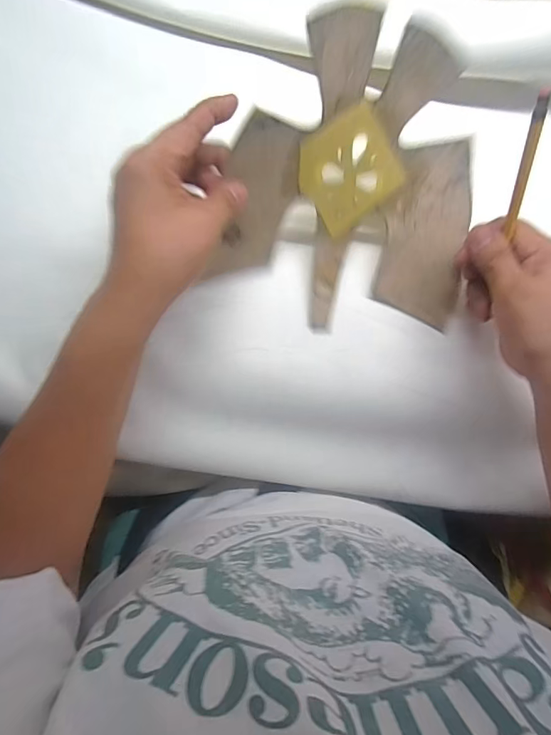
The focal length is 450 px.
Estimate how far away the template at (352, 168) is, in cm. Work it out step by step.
Opposite edges: (301, 195), (387, 134)
Physical size ≈ 7.8 cm
Apparent size = √((387 − 301)² + (195 − 134)²) = 105 px
Depth = focal length × physical size ÷ apparent size = 450 × 7.8 ÷ 105 = 33.4 cm
